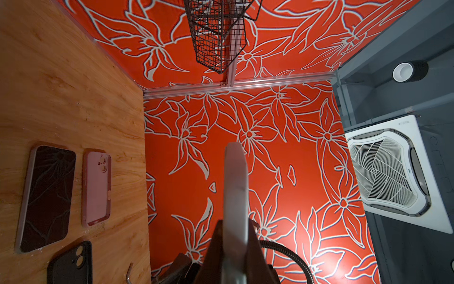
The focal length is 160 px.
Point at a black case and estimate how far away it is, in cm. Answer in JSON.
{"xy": [71, 262], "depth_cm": 29.0}
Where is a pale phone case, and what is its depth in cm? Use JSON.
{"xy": [97, 194], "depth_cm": 36.6}
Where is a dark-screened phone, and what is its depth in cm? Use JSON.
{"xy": [46, 196], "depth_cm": 25.9}
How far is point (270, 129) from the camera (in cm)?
77.4
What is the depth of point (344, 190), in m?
0.742
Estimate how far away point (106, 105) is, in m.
0.440
